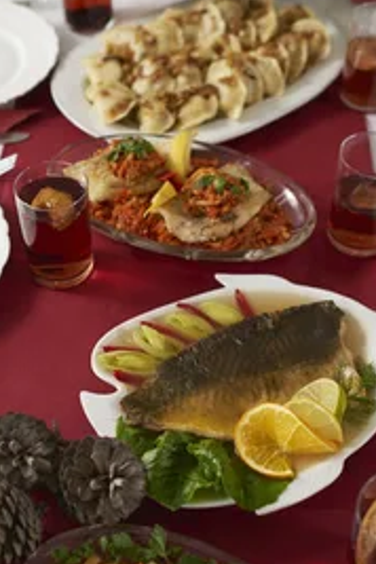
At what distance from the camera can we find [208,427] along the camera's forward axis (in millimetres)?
1008

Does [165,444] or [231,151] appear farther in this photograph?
[231,151]

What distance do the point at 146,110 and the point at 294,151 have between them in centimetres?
26

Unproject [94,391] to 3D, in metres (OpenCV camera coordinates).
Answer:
(-0.12, 0.14, 1.10)

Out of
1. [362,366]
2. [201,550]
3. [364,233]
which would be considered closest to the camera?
[201,550]

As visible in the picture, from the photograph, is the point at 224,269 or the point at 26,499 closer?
the point at 26,499

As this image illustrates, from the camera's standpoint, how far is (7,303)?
1.22 meters

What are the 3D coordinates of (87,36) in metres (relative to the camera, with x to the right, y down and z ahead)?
(-0.19, -0.47, 1.74)

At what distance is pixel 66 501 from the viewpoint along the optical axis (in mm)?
919

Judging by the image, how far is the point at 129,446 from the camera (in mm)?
966

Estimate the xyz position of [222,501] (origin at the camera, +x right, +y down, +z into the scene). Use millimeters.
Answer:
(39, 242, 943)

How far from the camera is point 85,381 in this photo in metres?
1.11

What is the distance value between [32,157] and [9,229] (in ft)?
0.64

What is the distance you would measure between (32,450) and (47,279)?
14.3 inches

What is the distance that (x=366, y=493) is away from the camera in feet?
2.98

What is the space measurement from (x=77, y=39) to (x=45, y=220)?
2.22ft

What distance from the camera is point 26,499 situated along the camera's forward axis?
0.91 meters

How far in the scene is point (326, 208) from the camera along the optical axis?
138cm

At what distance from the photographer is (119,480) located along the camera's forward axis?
905 mm

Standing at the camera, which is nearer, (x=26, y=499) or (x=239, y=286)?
(x=26, y=499)

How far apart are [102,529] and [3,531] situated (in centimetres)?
10

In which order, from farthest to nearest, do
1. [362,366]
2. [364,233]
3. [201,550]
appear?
[364,233], [362,366], [201,550]

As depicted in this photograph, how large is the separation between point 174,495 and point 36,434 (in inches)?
6.5
